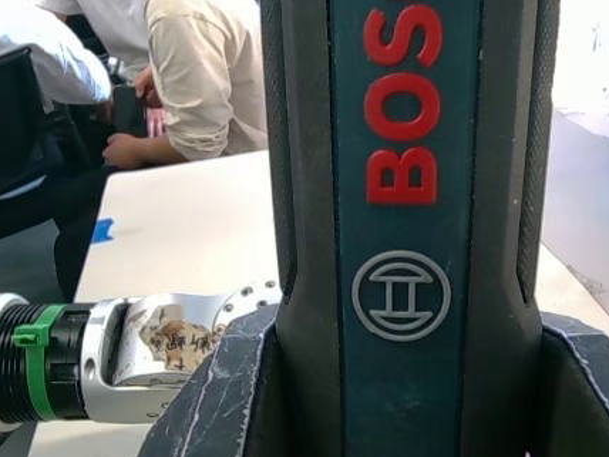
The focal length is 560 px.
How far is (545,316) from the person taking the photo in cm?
7.8

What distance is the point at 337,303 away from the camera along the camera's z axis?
0.225ft

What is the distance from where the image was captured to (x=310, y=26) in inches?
2.45

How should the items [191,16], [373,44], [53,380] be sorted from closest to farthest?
[373,44] → [53,380] → [191,16]

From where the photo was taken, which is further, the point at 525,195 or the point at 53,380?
the point at 53,380

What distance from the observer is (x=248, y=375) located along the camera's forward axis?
6.7 centimetres

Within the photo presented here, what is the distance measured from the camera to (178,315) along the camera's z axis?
0.270 metres

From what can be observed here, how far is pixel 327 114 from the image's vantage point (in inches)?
2.49

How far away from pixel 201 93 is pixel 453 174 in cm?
99.6

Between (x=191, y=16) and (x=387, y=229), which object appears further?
(x=191, y=16)

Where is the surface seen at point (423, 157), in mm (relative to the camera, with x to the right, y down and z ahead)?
(13, -8, 62)

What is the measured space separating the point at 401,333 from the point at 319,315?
1.1 cm

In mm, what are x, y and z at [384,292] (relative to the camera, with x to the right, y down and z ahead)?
(10, 8, 67)

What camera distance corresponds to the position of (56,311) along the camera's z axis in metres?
0.279

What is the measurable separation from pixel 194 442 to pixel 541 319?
0.047m

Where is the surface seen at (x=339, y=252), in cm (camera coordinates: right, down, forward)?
(0.4, 0.3, 6.7)

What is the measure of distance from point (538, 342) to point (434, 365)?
15mm

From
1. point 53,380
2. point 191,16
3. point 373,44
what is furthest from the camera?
point 191,16

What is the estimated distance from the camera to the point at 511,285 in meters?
0.065

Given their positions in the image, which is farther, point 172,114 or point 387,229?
point 172,114

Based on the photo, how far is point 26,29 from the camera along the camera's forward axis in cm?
120.9

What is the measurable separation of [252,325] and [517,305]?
35 mm

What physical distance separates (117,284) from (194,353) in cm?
24.3
